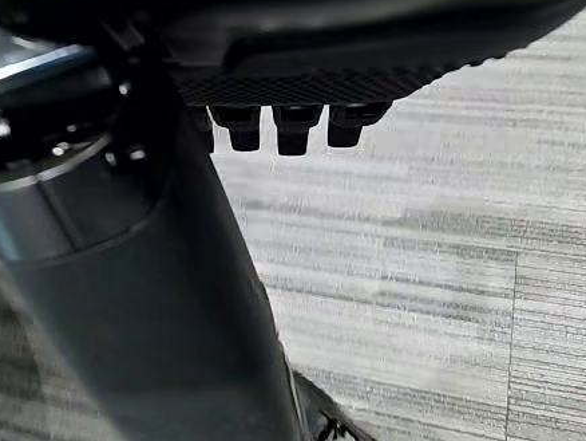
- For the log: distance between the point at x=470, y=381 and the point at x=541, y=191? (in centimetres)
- 30.9 centimetres.
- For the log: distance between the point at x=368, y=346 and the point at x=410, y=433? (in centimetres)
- 12.6 centimetres.
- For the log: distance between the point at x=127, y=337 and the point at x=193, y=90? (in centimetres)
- 4.4 centimetres.
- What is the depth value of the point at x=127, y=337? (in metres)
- 0.062 metres.
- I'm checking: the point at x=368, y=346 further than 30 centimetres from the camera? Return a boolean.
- True
